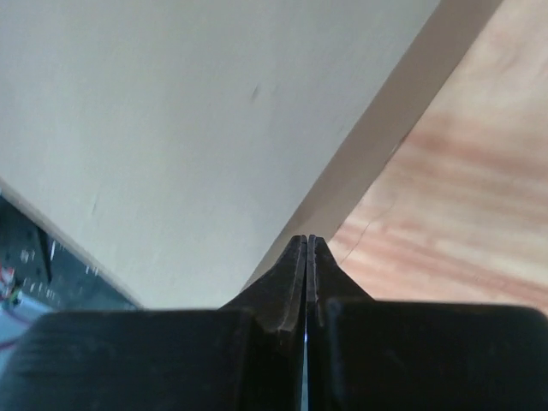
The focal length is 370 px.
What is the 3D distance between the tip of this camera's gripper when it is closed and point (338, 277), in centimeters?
5.2

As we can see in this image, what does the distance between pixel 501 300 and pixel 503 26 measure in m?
0.130

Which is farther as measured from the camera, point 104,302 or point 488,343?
point 104,302

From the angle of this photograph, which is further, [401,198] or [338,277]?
[401,198]

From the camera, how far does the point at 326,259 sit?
4.54 inches

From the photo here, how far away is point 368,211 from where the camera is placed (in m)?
0.194

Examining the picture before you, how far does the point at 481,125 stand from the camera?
6.03 inches

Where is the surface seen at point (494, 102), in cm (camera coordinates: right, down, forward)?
(9.4, -4.4, 14.8)

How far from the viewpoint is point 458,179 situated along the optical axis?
0.545ft

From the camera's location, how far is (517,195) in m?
0.157

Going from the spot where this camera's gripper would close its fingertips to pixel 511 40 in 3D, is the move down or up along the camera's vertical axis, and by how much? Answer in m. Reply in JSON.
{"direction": "up", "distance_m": 0.083}

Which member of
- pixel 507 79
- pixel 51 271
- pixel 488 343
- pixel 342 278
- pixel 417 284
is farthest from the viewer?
pixel 51 271

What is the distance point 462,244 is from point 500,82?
0.078m

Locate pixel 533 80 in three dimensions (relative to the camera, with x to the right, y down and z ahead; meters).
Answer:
(0.105, -0.051, 0.138)

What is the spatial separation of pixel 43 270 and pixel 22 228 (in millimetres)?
42

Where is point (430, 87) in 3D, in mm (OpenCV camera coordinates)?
(68, -51, 154)

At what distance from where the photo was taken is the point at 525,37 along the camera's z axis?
0.135m

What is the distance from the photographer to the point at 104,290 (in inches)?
12.92

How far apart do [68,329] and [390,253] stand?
183 mm

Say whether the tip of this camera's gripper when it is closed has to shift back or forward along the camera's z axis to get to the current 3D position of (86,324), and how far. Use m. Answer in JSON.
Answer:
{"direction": "back", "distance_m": 0.114}

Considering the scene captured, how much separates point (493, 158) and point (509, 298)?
74 millimetres

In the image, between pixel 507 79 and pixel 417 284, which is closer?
pixel 507 79

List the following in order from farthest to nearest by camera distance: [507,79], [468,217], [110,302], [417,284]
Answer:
[110,302] → [417,284] → [468,217] → [507,79]

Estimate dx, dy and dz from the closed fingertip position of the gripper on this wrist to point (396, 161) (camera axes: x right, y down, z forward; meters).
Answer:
(0.053, -0.039, 0.028)

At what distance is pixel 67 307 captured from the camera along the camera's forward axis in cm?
36.4

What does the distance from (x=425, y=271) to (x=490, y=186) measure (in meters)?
0.057

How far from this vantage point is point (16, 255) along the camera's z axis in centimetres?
36.4
